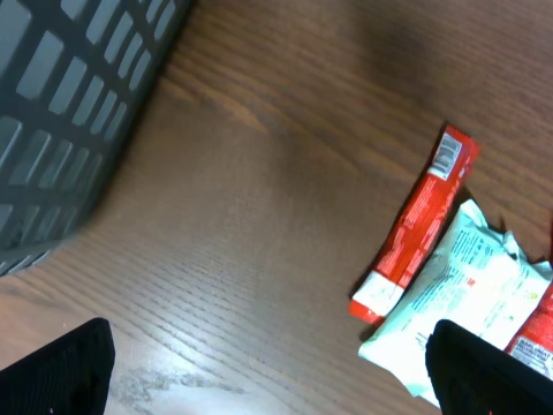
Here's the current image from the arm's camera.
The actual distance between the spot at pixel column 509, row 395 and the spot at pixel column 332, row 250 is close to 21.6cm.
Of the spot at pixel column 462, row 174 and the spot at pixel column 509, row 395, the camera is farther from the spot at pixel column 462, row 174.
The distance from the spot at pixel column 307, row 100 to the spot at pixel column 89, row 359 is 24.3cm.
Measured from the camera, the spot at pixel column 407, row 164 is 28.4cm away.
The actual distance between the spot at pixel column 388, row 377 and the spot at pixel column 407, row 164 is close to 15.8cm.
